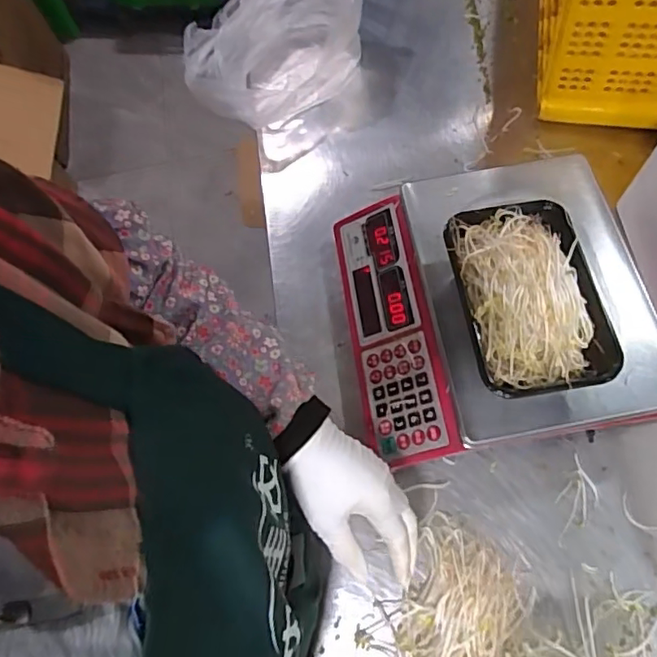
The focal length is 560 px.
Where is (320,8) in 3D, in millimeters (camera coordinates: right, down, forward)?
(-12, -495, 807)

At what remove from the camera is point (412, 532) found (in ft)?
1.592

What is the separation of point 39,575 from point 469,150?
0.688 m

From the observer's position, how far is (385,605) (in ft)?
1.900

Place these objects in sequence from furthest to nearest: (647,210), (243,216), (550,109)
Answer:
(243,216), (550,109), (647,210)

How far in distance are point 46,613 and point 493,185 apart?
1.781 feet

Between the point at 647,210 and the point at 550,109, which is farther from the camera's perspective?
the point at 550,109

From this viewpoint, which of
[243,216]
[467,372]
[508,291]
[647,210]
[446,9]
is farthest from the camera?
[243,216]

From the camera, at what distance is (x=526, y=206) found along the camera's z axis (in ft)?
1.743

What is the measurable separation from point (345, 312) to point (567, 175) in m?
0.304

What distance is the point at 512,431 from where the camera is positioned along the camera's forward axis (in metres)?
0.525

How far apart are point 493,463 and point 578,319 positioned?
0.205 metres

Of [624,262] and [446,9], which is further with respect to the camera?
[446,9]

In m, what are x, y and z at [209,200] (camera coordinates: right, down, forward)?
(-0.387, -0.427, 1.819)

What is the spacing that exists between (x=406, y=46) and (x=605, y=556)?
735mm

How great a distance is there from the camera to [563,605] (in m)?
0.564

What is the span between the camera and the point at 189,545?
0.311 m

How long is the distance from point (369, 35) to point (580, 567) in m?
0.779

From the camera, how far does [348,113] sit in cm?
83.2

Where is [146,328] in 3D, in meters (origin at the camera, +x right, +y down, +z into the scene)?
(-0.116, -0.003, 0.371)

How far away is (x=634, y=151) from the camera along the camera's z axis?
2.417 ft

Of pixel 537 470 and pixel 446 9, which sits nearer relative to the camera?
pixel 537 470

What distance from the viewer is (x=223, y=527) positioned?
1.105 feet
